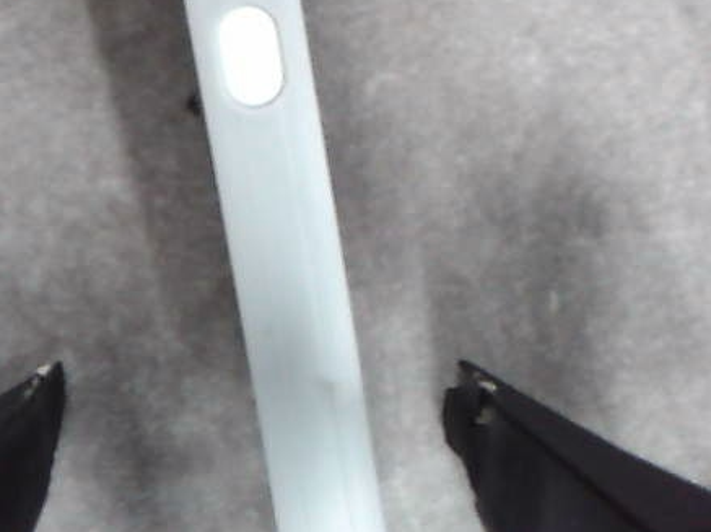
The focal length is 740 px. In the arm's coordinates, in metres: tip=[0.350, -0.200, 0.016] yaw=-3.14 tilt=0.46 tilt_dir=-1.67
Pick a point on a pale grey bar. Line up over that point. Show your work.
Pale grey bar: at (288, 305)
Where the gripper would land: (257, 389)
Gap right in the image ~ 0.005 m
Gap up in the image ~ 0.015 m
Image right, in the arm's axes = (cos(yaw), sin(yaw)) = (cos(-3.14), sin(-3.14)) = (-1.000, -0.002)
Image up, in the arm's axes = (-sin(yaw), cos(yaw)) = (0.002, -1.000)
Move = gap right * image right + gap up * image up = 0.005 * (-1.000, -0.002) + 0.015 * (0.002, -1.000) = (-0.005, -0.015) m
Target = tip + move = (0.350, -0.200) + (-0.005, -0.015) = (0.345, -0.215) m
Distance to move = sqrt((-0.005)**2 + (-0.015)**2) = 0.016 m
Already lined up (within 0.02 m)? 0.016 < 0.02, so yes
